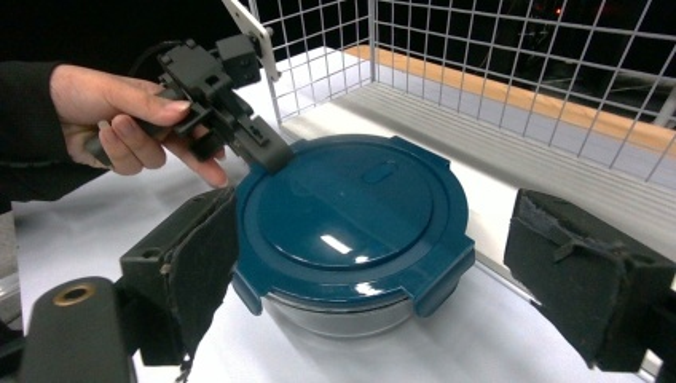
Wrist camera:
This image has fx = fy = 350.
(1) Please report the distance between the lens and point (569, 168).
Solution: about 30.0cm
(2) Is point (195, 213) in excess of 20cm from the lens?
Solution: nope
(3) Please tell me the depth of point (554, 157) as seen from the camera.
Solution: about 31.5cm
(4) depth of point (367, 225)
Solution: about 19.3cm
